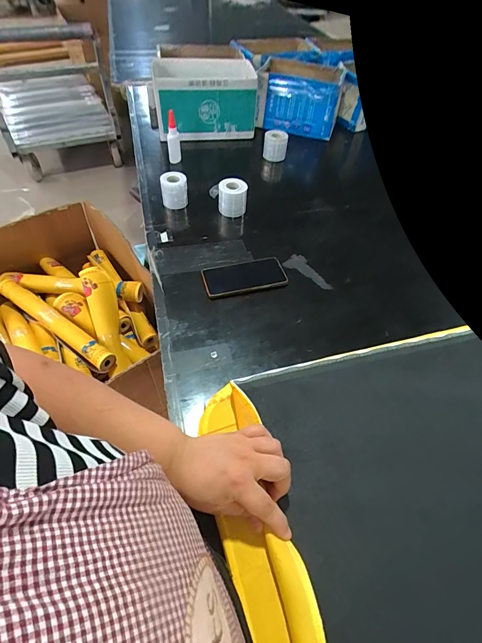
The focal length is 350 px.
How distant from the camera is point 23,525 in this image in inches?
5.94

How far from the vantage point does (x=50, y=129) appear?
2.19 metres

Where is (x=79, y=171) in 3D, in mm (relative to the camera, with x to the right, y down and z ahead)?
(-1079, -1001, 2323)

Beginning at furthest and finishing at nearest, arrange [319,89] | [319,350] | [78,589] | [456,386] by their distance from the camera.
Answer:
[319,89], [319,350], [456,386], [78,589]

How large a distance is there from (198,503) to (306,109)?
1.11m

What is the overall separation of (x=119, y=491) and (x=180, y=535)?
0.167 ft

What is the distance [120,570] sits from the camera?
0.557 ft

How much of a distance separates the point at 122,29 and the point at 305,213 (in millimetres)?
1207

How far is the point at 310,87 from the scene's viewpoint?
1008mm

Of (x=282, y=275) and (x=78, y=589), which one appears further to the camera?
(x=282, y=275)

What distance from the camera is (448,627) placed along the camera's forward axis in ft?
1.15

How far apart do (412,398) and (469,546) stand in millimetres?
173

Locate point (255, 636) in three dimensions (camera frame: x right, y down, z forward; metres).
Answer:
(0.014, 0.301, 0.332)

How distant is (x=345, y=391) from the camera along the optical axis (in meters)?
0.48

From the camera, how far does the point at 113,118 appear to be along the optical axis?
2062 millimetres

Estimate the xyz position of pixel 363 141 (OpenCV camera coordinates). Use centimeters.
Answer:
(40.8, -60.2, 116.4)

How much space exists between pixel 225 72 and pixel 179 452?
106.4cm

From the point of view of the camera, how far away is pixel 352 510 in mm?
399

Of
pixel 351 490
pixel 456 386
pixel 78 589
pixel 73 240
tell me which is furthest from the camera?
pixel 73 240

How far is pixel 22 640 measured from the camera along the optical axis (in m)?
0.13

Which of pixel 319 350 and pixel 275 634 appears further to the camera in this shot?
pixel 319 350

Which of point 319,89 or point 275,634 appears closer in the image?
point 275,634

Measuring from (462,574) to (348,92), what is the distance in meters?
1.24
